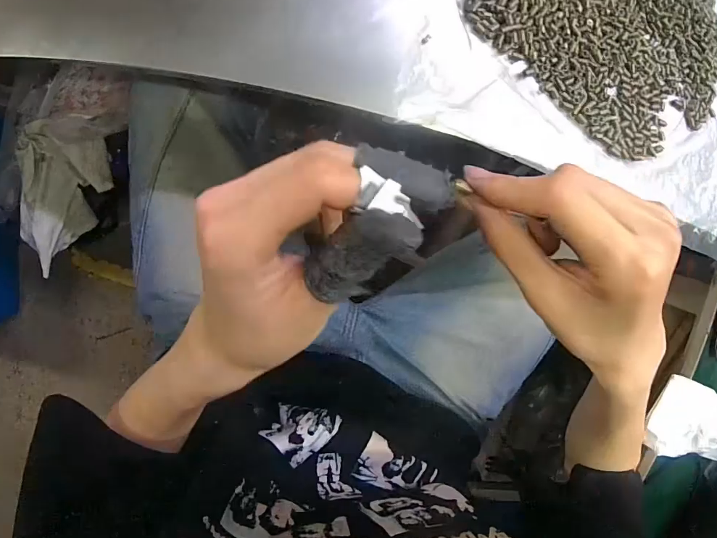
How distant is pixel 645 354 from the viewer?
0.649 feet

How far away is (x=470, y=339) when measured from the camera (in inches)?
20.09

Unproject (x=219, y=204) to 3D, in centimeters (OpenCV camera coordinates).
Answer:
(-5.6, -2.5, 17.0)

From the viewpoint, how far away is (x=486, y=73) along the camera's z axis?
0.907 feet

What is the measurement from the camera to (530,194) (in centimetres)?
17.0

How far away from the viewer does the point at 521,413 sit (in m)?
0.493

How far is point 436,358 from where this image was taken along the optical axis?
50.0 cm

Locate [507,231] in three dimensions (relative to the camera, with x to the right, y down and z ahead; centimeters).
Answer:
(6.8, -1.7, 19.8)

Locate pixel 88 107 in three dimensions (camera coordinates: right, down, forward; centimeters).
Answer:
(-41.3, -23.4, 54.2)

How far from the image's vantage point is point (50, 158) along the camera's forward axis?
0.529 metres

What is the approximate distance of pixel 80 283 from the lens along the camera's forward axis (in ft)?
3.493

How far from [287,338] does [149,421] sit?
0.553 ft

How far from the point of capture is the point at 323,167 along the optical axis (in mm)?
158
